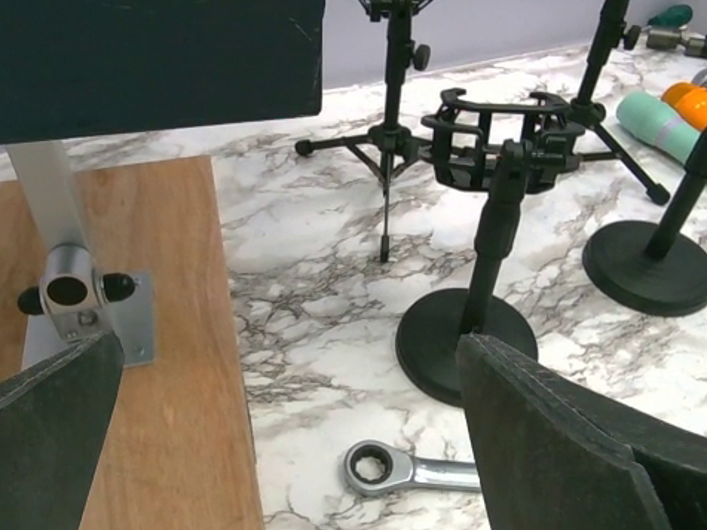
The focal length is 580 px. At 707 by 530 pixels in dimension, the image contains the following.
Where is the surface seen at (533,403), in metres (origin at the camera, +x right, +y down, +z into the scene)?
(0.031, 0.024, 0.101)

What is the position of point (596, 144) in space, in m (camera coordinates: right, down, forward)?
(0.279, -0.139, 0.690)

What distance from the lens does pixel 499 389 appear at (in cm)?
11.9

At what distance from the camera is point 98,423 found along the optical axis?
5.08 inches

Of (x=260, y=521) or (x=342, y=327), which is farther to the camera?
(x=342, y=327)

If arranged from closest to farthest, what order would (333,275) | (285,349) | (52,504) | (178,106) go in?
(52,504) < (178,106) < (285,349) < (333,275)

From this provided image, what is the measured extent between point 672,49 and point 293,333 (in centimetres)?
73.5

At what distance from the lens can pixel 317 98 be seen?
0.174 m

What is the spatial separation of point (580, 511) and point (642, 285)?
47.5cm

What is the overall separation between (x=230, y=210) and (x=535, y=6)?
535mm

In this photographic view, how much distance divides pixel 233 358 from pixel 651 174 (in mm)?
495

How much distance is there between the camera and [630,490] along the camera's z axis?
7.1cm

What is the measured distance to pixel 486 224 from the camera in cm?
37.3

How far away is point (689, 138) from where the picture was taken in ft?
2.107

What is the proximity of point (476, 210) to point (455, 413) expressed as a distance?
23.8 cm

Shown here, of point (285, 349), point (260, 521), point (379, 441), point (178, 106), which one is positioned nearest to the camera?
point (178, 106)

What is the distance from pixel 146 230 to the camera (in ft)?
1.766

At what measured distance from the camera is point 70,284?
403mm

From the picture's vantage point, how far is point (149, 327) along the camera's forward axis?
1.485 ft

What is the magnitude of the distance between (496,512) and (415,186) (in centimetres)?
51.8

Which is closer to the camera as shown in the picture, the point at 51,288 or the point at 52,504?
the point at 52,504

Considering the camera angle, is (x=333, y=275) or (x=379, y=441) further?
(x=333, y=275)

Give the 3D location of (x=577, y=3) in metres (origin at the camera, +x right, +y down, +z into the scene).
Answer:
(0.315, -0.369, 0.844)
